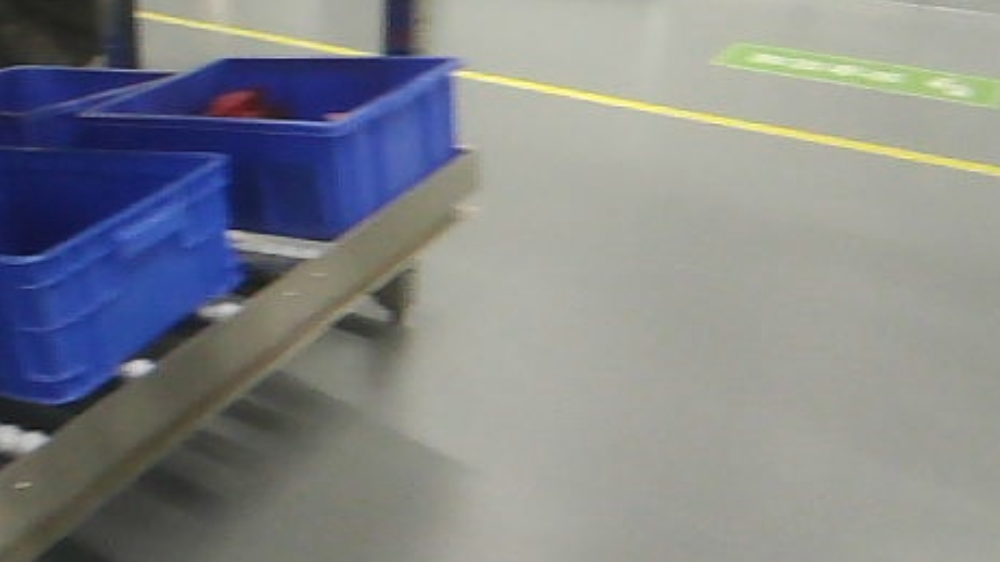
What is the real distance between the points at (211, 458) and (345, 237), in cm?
40.2
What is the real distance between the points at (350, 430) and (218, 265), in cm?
45.7
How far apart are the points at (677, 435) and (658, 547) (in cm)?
23.5
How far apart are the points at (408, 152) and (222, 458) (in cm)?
52.0
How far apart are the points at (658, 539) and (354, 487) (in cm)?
40.8
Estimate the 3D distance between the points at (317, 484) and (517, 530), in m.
0.282
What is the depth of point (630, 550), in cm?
135.6
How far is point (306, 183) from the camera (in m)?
1.412
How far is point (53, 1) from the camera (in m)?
2.333
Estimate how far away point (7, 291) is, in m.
1.076
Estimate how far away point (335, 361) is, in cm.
177.5
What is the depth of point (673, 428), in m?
1.569
